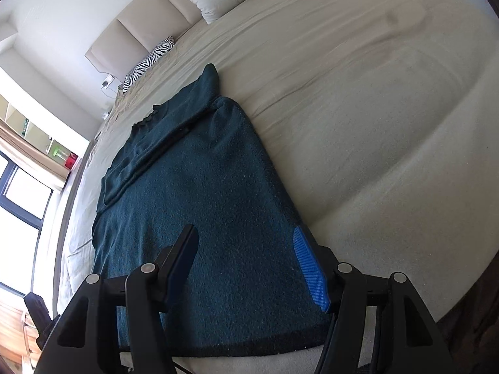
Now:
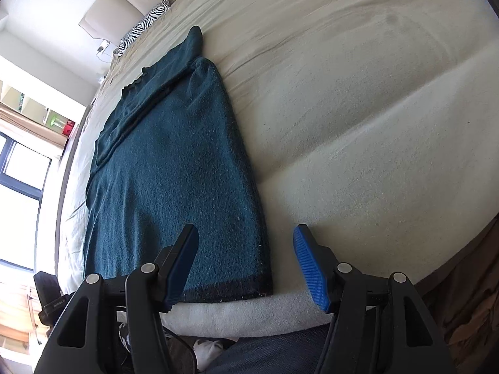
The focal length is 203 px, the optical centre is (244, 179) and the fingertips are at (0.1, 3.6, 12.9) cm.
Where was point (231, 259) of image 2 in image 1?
[288, 310]
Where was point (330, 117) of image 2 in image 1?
[373, 158]
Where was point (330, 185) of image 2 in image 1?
[385, 223]
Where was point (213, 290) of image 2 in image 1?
[268, 344]
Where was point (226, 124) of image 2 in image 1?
[265, 169]
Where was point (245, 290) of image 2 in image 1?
[310, 339]
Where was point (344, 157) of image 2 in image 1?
[394, 197]
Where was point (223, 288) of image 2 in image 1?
[281, 340]
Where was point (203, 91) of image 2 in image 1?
[231, 133]
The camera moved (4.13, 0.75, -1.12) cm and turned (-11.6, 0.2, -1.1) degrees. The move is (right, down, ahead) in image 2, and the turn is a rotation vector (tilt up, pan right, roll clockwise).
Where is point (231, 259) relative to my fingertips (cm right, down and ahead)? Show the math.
Match in image 1: (288, 310)
Lens distortion: too large to triangulate
Depth by eye: about 15.8 cm
Right of the camera: about -1.1 cm
Down from the camera: about 6.6 cm
From the fingertips = (right, down, depth) - fingertips = (-1.1, 6.6, 15.8) - (0.1, 3.6, 12.9) = (-1.2, 3.0, 2.9) cm
Between the fingers? no
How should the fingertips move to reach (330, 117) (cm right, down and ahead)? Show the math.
Match in image 1: (373, 158)
Lens distortion: too large to triangulate
Depth by eye: about 16.3 cm
Right of the camera: about 7.6 cm
Down from the camera: about -5.5 cm
From the fingertips = (right, down, depth) - fingertips = (7.6, -5.5, 16.3) - (0.1, 3.6, 12.9) = (7.5, -9.1, 3.4) cm
Between the fingers? no
